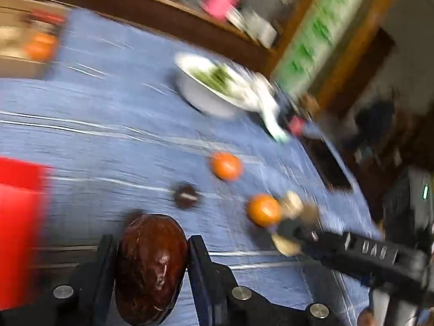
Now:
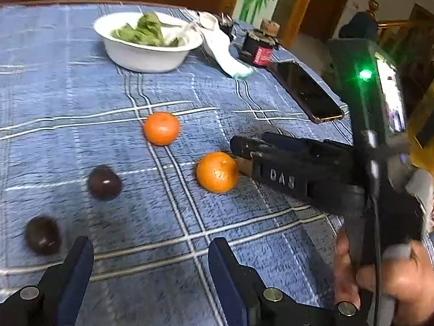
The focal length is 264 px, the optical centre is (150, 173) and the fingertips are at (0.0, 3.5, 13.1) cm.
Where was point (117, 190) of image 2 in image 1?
[193, 205]
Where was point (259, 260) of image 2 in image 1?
[285, 281]
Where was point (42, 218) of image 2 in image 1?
[141, 210]
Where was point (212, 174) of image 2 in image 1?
[262, 209]
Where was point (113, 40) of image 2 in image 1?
[194, 80]
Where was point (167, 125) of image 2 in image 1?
[231, 164]
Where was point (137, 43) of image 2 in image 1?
[210, 87]
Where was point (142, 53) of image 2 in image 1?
[210, 97]
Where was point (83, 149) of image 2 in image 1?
[163, 164]
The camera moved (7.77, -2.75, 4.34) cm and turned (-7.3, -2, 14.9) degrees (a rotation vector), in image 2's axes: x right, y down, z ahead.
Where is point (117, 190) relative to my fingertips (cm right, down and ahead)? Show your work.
Same point in image 1: (193, 205)
Lens distortion: small
Without the rotation = (193, 205) rotated by (7.3, 2, -14.9) degrees = (205, 158)
Shift in x = 205 - 117 = 88 px
Pixels from centre = 205 - 150 = 55 px
Depth = (focal length * move right - pixels from centre * move ahead) / shift = (264 * 7.77 - 55 * 4.34) / 88 = (2051.28 - 238.7) / 88 = 1812.58 / 88 = 20.6 cm
Right of the camera = (x - centre x) * depth / focal length = (117 - 150) * 20.6 / 264 = -2.6 cm
Down from the camera = (y - centre y) * depth / focal length = (190 - 173) * 20.6 / 264 = 1.3 cm
Offset = (right, down, depth) - fingertips = (-2.6, 1.3, 20.6) - (0.0, 3.5, 13.1) = (-2.6, -2.2, 7.5) cm
Is that point where the fingertips would close? no
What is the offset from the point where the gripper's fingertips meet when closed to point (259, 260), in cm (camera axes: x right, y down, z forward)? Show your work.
Same point in image 1: (285, 281)
Lens distortion: too large to triangulate
Estimated depth: about 19.0 cm
Right of the camera: about 8.7 cm
Down from the camera: about 6.9 cm
Offset = (right, down, depth) - fingertips = (8.7, 6.9, 19.0) - (0.0, 3.5, 13.1) = (8.7, 3.4, 5.9) cm
Is that point where the fingertips would close? no
